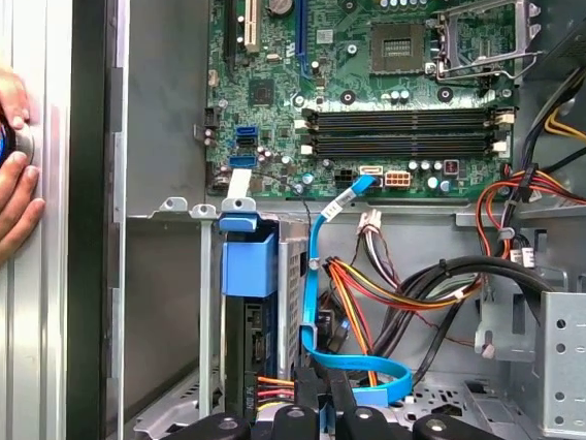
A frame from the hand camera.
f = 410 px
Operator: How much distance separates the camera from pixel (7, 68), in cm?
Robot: 39.0 cm
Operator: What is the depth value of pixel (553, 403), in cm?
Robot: 16.6 cm
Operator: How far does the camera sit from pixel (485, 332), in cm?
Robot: 26.9 cm
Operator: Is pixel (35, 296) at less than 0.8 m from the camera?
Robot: Yes
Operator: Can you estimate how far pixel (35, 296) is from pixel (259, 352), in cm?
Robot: 31.5 cm
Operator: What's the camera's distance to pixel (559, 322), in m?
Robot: 0.166 m
